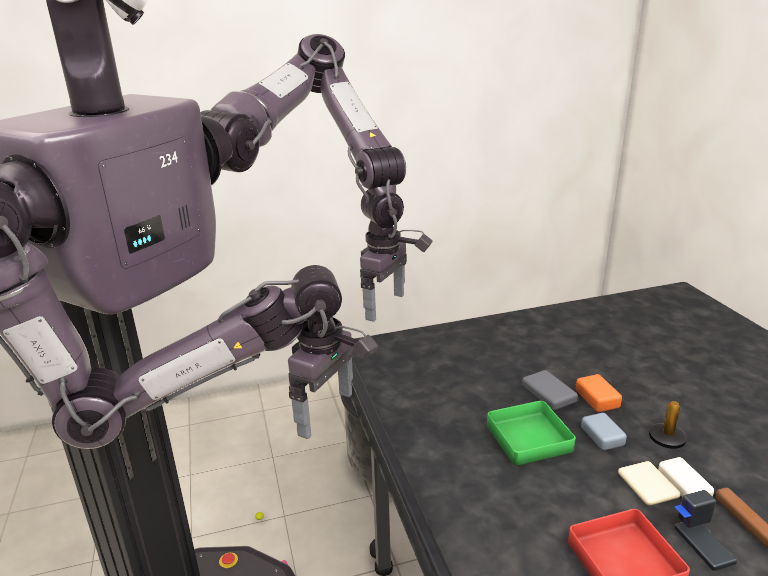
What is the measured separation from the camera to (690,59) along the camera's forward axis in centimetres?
235.1

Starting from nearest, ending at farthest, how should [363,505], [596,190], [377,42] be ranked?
1. [363,505]
2. [377,42]
3. [596,190]

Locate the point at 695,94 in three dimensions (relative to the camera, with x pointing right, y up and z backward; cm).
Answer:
(116.6, 72.5, -235.3)

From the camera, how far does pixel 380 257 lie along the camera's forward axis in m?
1.21

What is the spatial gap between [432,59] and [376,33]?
242 millimetres

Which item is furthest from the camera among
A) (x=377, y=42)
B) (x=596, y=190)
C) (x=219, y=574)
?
(x=596, y=190)

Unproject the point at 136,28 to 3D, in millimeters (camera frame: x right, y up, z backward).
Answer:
(-821, 861, -2084)

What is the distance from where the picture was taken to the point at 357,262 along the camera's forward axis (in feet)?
8.79

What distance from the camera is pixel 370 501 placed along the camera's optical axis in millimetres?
2154

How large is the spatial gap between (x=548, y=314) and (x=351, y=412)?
0.76 meters

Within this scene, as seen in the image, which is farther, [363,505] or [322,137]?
[322,137]

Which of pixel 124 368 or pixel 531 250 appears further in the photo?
pixel 531 250

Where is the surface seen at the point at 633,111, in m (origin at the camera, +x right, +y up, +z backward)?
(1.073, 0.759, -2.704)

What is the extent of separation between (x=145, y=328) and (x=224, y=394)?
1.472ft

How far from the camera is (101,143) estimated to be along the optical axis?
2.714ft

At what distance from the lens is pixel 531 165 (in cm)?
272.0

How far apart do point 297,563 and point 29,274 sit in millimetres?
1451

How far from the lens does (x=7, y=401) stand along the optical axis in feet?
8.21

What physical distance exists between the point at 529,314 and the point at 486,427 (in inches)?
19.86

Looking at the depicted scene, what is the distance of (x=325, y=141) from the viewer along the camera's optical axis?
2422mm

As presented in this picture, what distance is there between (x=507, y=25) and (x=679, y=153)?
84.3 centimetres

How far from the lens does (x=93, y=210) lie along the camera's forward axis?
0.84m

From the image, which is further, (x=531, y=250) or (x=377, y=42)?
(x=531, y=250)
